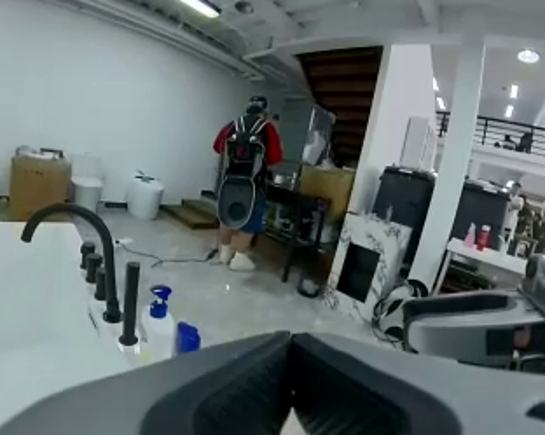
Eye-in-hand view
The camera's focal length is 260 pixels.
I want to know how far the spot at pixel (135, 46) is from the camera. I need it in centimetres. 294 centimetres from the camera.
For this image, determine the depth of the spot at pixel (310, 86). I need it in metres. Looks like 3.83 metres.
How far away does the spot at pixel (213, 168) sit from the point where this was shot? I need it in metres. About 4.58 metres.
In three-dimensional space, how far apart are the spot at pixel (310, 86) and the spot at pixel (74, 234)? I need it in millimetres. Just about 3816 millimetres.
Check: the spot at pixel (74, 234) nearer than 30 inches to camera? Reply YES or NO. NO
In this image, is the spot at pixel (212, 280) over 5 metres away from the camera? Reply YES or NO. NO
